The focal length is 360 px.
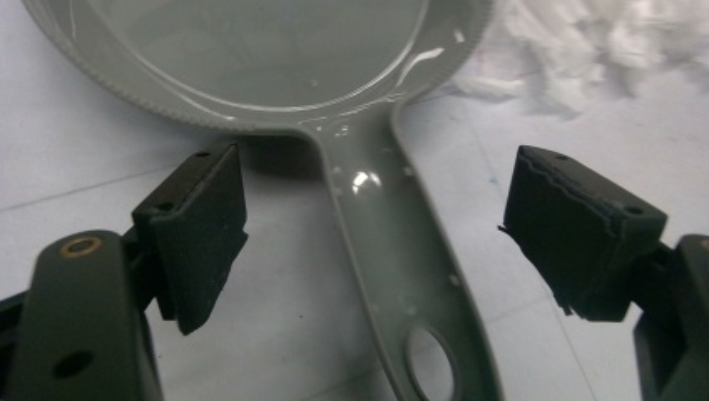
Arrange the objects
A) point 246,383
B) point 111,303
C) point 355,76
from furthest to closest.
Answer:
point 355,76 → point 246,383 → point 111,303

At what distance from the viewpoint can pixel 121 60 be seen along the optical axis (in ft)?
0.384

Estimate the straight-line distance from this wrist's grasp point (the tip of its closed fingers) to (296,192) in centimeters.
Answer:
4.1

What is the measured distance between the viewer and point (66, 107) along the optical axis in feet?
0.446

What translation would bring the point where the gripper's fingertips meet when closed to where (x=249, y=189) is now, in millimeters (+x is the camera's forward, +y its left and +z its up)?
(29, 44, 0)

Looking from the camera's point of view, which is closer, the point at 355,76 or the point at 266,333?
the point at 266,333

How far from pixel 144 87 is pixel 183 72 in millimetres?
16

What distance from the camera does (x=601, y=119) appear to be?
163 millimetres

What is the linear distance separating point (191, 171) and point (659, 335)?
0.101 metres

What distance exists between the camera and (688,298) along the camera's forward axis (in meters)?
0.059

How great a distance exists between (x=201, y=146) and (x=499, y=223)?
0.394 feet

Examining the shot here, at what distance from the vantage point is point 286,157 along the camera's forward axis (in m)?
0.141

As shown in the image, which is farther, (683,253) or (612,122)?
(612,122)

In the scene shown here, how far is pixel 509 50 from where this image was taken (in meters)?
0.166

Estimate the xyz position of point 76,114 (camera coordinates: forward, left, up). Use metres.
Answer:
(0.136, 0.105, 0.033)

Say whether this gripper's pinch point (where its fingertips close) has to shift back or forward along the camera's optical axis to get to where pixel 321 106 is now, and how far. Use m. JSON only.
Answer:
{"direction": "forward", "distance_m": 0.032}

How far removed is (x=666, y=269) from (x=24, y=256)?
0.584 feet

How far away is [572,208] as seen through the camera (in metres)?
0.080

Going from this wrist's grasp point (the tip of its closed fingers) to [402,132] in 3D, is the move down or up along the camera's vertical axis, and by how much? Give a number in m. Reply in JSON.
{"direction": "up", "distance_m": 0.023}

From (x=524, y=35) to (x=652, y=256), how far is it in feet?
0.438

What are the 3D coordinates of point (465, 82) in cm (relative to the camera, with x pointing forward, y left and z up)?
(15.8, -4.8, 5.1)

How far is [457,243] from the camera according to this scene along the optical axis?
14.0 cm

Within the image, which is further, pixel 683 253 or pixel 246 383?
pixel 246 383

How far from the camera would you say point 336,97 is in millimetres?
143

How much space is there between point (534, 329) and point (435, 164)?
0.239ft

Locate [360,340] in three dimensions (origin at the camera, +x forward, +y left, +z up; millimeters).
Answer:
(127, -2, -49)

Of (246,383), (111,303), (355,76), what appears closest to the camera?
(111,303)
